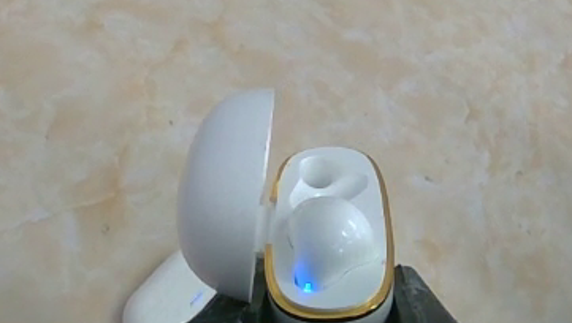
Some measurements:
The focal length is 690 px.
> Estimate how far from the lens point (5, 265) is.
35.9 centimeters
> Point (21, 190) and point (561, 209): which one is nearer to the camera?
Point (21, 190)
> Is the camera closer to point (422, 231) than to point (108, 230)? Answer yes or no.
No
